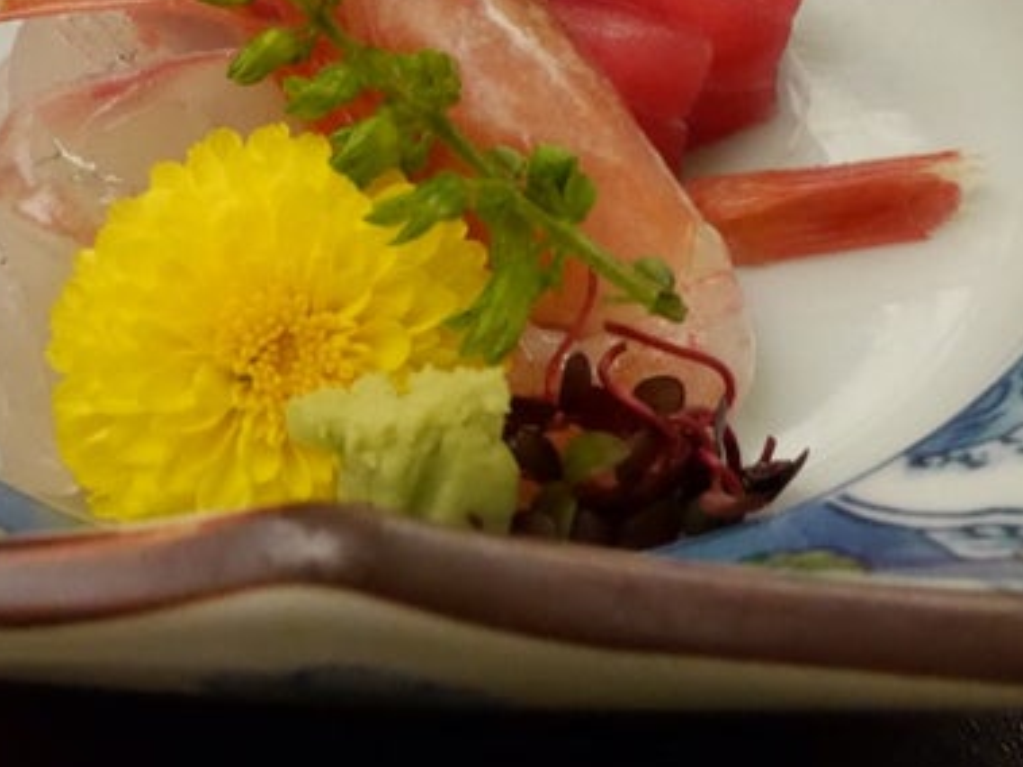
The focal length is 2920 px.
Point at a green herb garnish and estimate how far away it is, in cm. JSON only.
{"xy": [352, 74], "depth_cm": 23.9}
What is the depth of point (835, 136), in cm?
27.8
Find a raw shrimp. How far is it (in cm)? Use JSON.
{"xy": [468, 17], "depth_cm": 25.6}
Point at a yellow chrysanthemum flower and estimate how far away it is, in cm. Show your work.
Location: (238, 325)
Endpoints: (66, 460), (454, 222)
Size in the image = √((454 − 66)² + (460 − 222)²) = 455 px
Actual size ≈ 3.5 cm
Depth = focal length × actual size ÷ size in the image = 2920 × 3.5 ÷ 455 = 22.5 cm
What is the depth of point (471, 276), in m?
0.235
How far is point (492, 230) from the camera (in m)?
0.235
